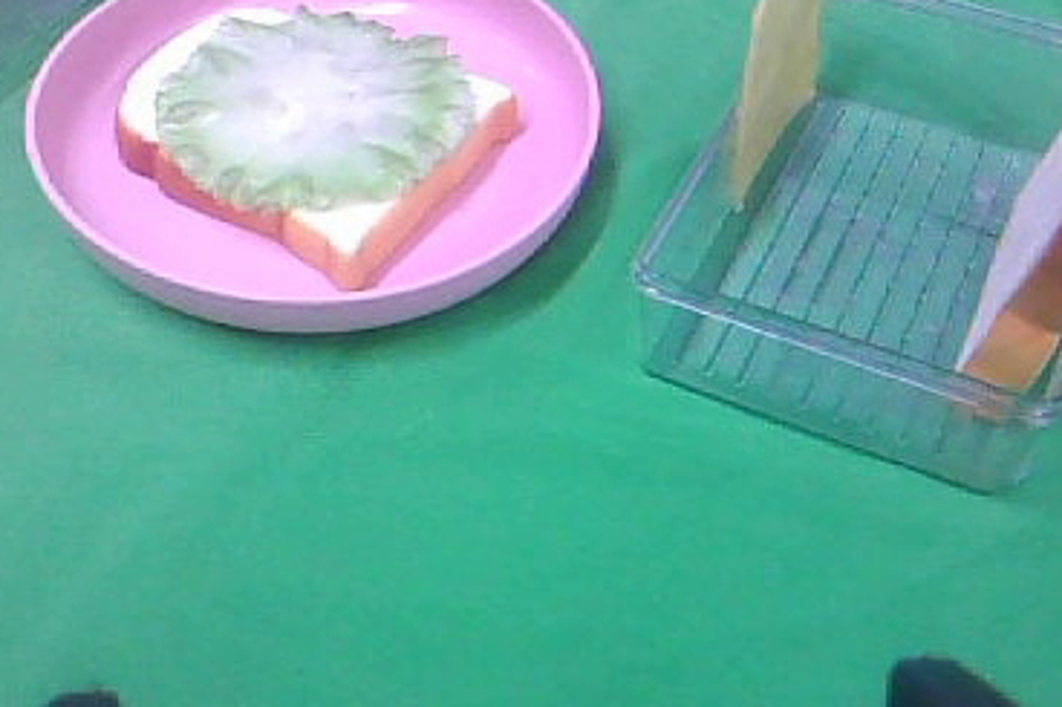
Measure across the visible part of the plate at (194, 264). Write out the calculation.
True size ≈ 20.1 cm
Edge pixels: (27, 134), (595, 134)
Apparent size = 595 - 27 = 568 px
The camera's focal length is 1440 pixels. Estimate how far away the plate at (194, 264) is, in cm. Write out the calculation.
Distance from the camera = focal length · true size / apparent size = 1440 · 20.1 / 568 = 51.0 cm
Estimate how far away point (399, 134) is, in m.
0.51
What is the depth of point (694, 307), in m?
0.44
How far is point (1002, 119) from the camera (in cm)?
56.2
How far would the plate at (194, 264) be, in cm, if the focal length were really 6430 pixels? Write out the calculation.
Distance from the camera = focal length · true size / apparent size = 6430 · 20.1 / 568 = 227.5 cm
